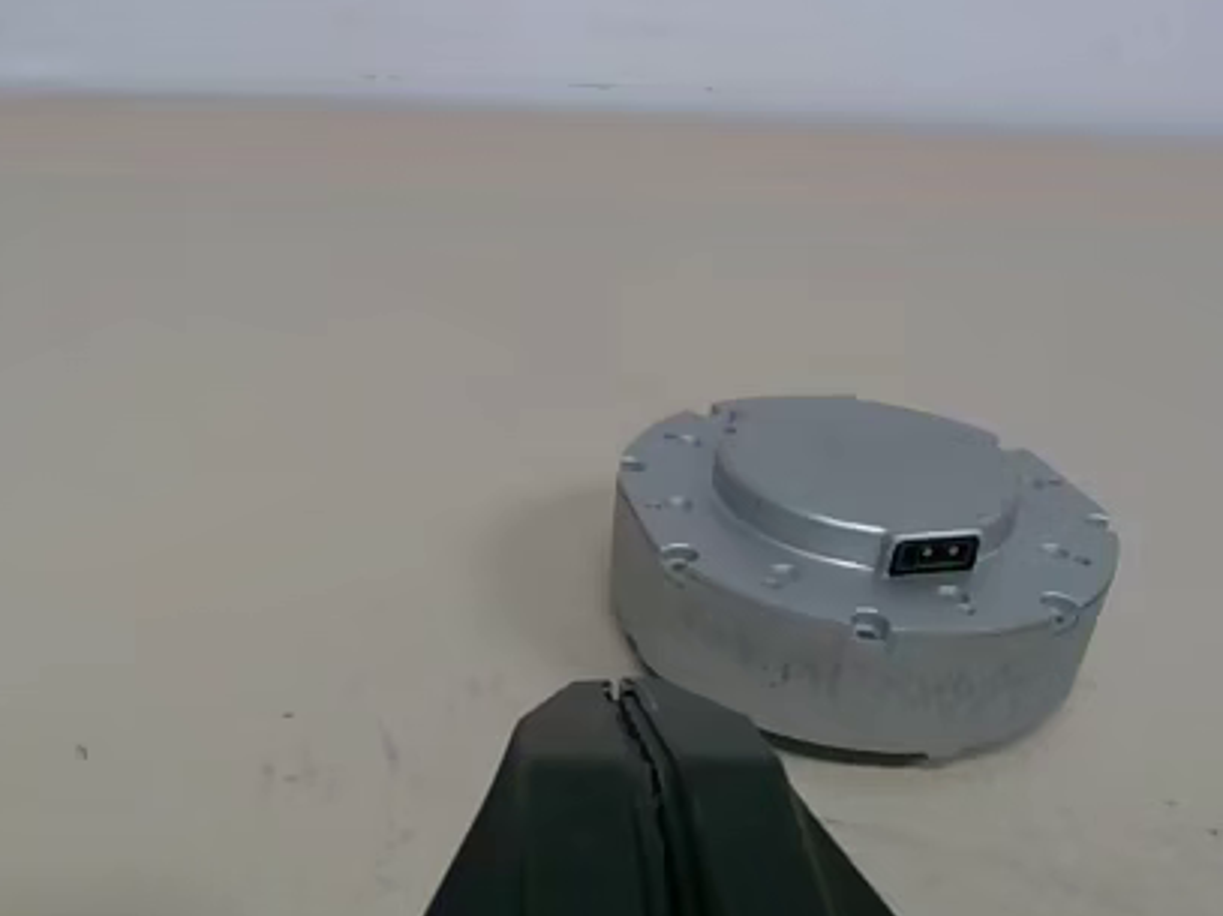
Determine whether the grey motor housing must move left or right to become horizontally centred in the image.
left
Is the grey motor housing too wide to fit between gripper fingers that open to 52 millimeters?
yes
With the gripper camera fixed, should the small dark connector be shifted right or left to centre it horizontally?
left
